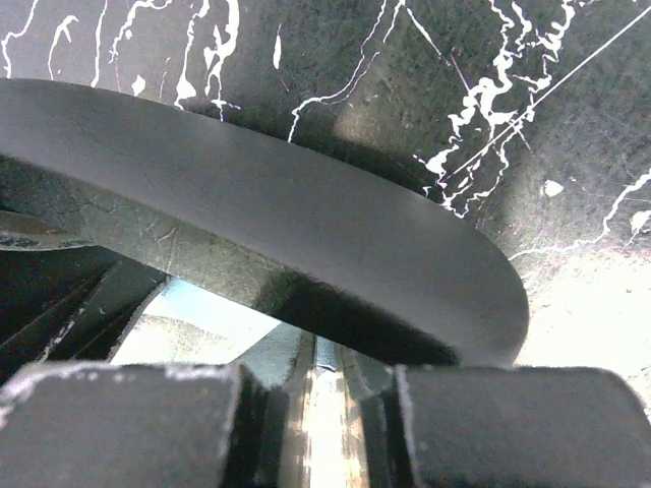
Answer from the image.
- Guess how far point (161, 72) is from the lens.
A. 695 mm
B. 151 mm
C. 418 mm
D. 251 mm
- B
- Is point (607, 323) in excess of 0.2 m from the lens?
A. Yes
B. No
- B
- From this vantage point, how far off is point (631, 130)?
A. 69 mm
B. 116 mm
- B
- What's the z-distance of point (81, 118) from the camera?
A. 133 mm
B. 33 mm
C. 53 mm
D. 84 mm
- D
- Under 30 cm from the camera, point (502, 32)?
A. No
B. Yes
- B
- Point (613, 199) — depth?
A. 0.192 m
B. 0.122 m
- B
